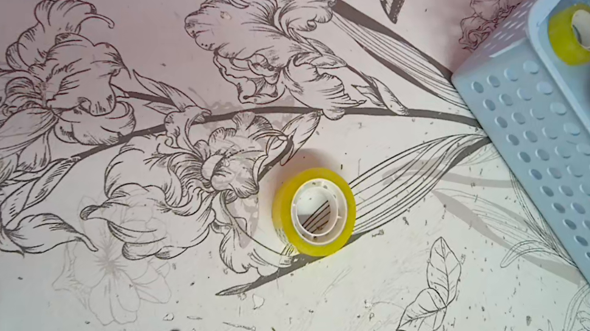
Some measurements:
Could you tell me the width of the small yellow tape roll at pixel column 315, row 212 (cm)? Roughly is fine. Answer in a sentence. That'd be about 5 centimeters.
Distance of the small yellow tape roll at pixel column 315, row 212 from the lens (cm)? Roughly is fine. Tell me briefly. 26 centimeters or so.
